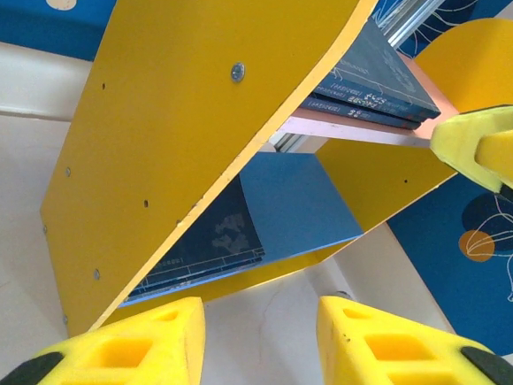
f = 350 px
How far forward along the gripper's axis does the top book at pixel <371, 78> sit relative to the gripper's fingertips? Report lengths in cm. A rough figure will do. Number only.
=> 16
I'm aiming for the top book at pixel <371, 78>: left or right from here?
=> right
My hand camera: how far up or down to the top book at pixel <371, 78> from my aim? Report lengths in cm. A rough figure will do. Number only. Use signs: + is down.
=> -4
